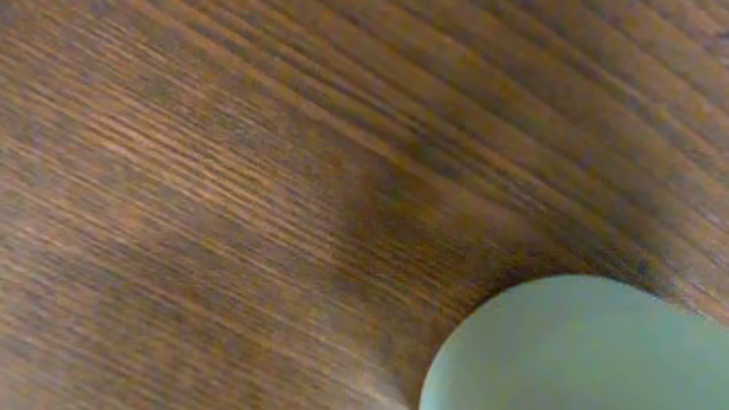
Find the depth of the surface at (x=672, y=71). Answer in mm.
Answer: 136 millimeters
Distance between the surface at (x=617, y=124) and the surface at (x=691, y=122) please
Answer in mm.
Answer: 15 millimeters
Range to the surface at (x=243, y=334), in mm?
Answer: 137 millimeters
distance from camera to the surface at (x=188, y=385), in mm?
Answer: 138 millimeters
